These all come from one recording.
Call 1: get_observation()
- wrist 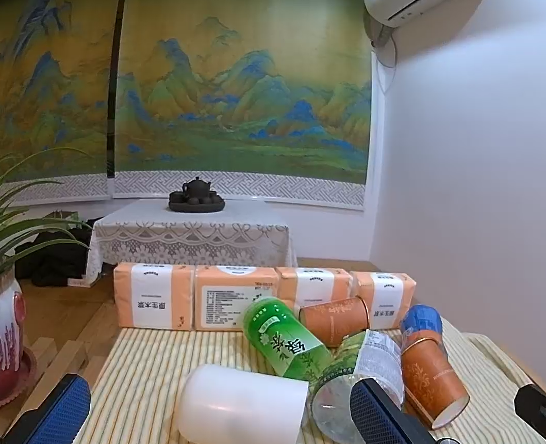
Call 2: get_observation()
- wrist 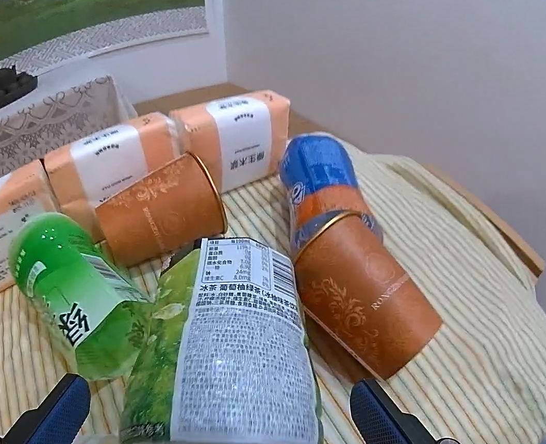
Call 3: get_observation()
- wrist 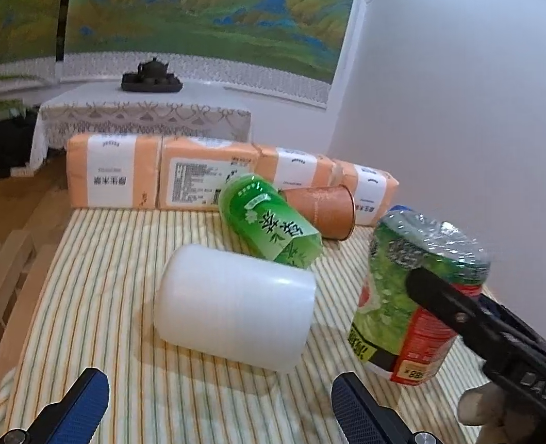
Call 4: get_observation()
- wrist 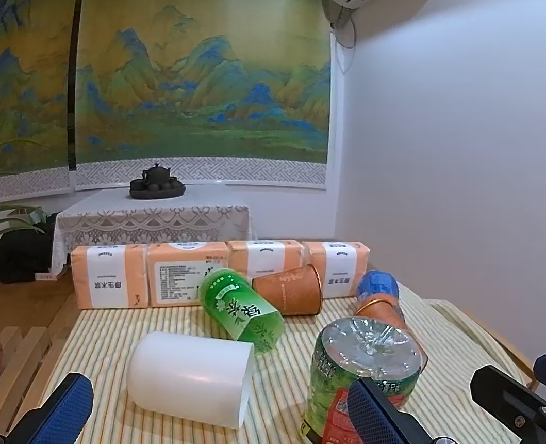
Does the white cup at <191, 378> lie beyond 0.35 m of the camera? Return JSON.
{"result": false}
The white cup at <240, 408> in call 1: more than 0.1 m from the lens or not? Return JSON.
{"result": true}
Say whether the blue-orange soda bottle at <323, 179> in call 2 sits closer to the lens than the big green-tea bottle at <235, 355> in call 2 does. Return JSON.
{"result": false}
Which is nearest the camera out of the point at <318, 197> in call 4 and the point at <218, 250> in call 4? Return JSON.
{"result": "point at <218, 250> in call 4"}
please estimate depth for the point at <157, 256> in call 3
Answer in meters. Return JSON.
{"result_m": 0.30}
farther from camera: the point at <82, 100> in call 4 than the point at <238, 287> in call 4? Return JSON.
{"result": true}
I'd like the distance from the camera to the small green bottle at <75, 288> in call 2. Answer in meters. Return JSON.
{"result_m": 0.14}
